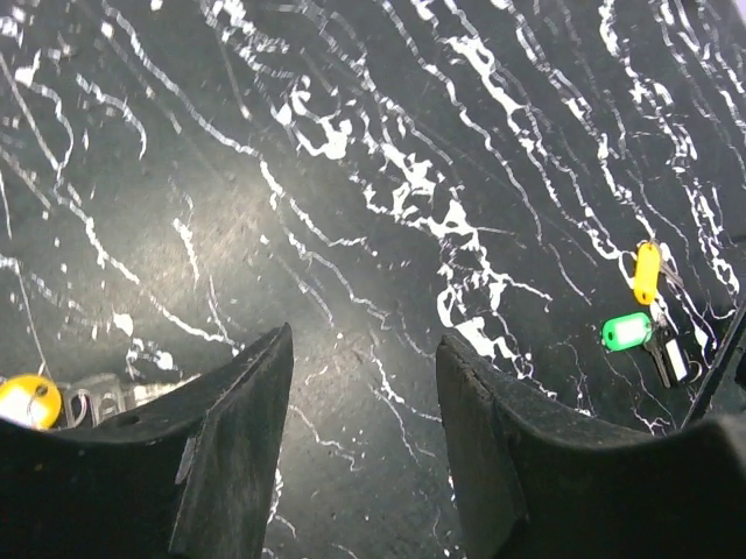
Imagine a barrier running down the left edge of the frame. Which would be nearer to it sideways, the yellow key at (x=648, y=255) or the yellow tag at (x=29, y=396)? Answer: the yellow tag
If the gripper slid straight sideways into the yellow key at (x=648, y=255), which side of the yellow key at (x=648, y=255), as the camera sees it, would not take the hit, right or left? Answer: right
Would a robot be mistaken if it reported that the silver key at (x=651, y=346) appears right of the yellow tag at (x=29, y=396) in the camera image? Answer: no
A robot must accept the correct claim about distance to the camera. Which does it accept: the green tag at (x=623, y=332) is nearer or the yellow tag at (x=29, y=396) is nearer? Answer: the yellow tag is nearer
